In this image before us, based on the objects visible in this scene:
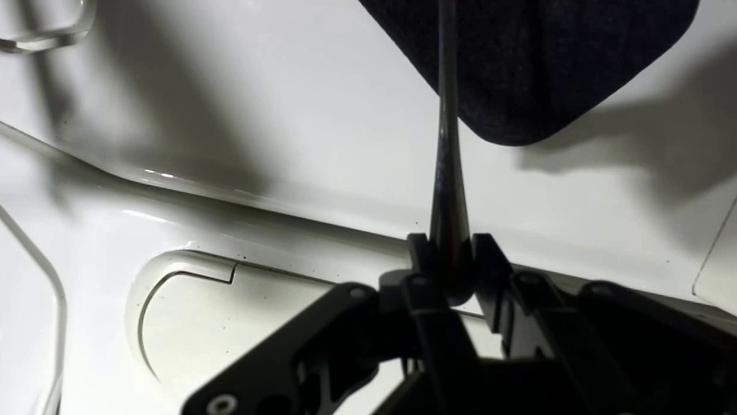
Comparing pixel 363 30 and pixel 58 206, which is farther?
pixel 58 206

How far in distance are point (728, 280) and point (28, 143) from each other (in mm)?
492

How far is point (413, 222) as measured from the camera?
29.5cm

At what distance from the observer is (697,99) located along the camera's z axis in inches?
10.62

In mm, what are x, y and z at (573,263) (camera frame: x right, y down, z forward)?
(145, 40, 304)

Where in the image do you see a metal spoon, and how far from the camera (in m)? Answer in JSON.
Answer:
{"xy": [449, 163], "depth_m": 0.154}

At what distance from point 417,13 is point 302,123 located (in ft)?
0.311

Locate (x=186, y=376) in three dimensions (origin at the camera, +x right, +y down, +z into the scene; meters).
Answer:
(-0.134, 0.124, 0.320)

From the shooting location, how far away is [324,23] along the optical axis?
0.258m

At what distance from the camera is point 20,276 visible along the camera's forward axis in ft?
1.043

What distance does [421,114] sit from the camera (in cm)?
27.3

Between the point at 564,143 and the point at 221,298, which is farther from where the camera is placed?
the point at 221,298

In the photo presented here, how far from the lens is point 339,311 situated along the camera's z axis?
4.42 inches

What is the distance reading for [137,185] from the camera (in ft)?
0.962

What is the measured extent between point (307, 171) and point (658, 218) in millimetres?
240

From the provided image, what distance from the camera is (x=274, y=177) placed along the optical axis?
0.942 ft

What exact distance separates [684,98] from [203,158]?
307 millimetres

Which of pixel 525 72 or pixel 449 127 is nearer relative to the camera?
pixel 449 127
